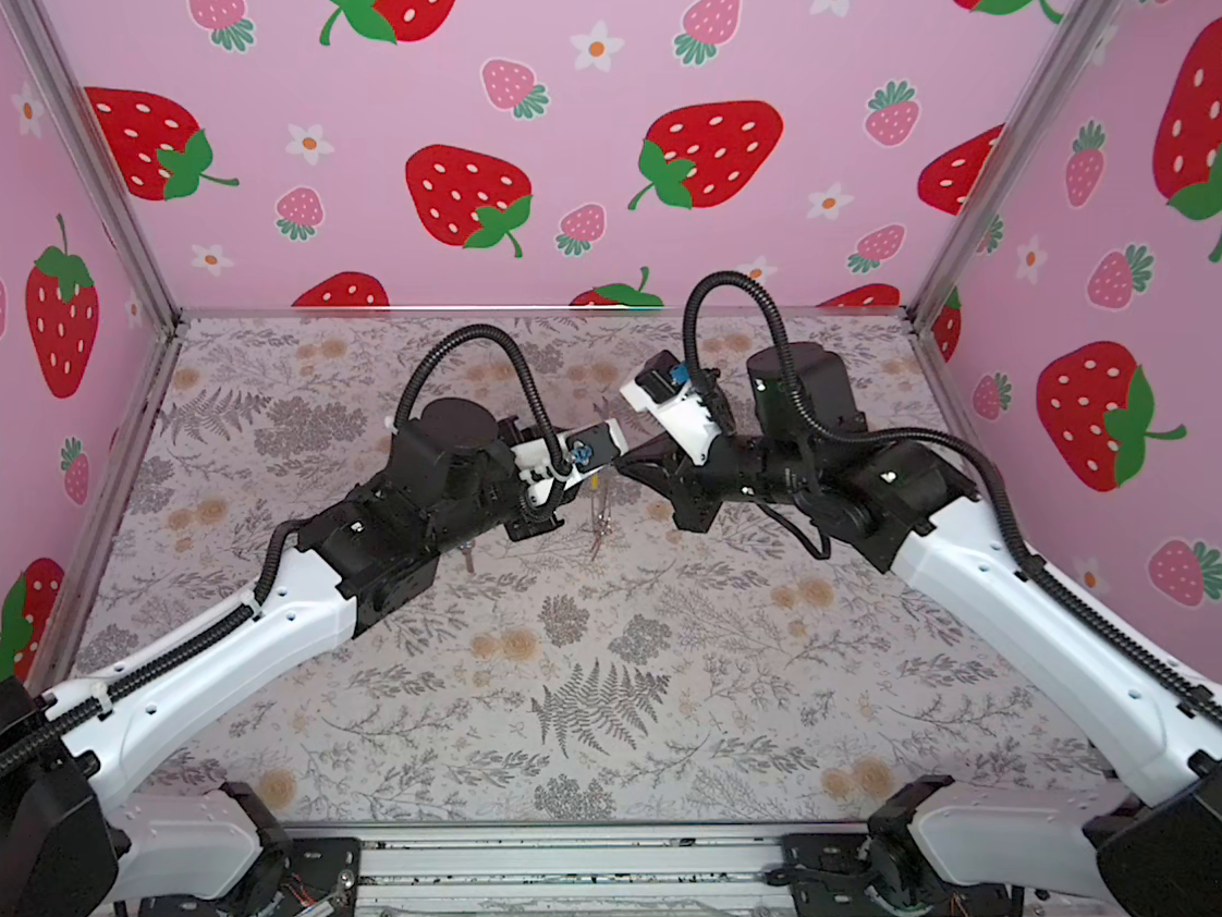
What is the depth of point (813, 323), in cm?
123.2
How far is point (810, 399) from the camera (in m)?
0.57
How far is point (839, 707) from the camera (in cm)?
86.5
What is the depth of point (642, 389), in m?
0.65
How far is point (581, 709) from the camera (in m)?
0.86
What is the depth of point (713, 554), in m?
0.98
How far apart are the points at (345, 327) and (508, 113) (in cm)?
41.5
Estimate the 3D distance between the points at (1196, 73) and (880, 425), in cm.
51.4
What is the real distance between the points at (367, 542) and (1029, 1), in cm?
96.3
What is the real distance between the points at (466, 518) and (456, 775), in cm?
36.4
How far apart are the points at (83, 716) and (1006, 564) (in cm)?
54.1
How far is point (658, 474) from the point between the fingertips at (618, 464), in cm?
4.0
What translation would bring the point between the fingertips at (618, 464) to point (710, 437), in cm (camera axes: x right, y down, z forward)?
6.6, -3.1, -8.2
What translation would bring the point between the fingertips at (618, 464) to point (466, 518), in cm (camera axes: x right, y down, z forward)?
-13.6, 2.9, -13.4
